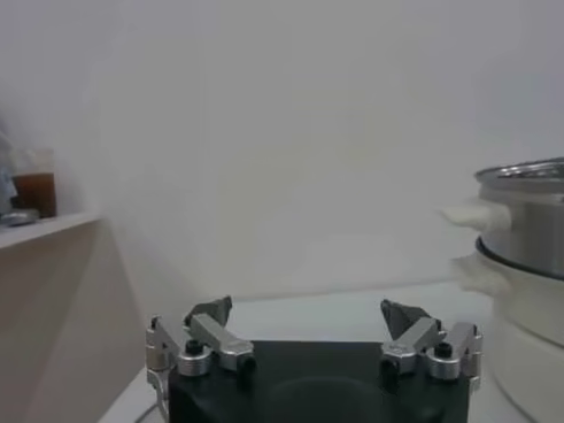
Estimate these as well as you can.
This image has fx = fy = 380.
Question: please estimate depth for pixel (x=124, y=61)
Use centimetres.
Answer: roughly 70 cm

Question: How much farther than pixel (x=493, y=77) is pixel (x=53, y=159) from the camera in centimetres?
Answer: roughly 9 cm

Question: I need the actual distance from pixel (x=307, y=94) to pixel (x=179, y=95), not the on-screen one. Use centimetres.
Answer: roughly 23 cm

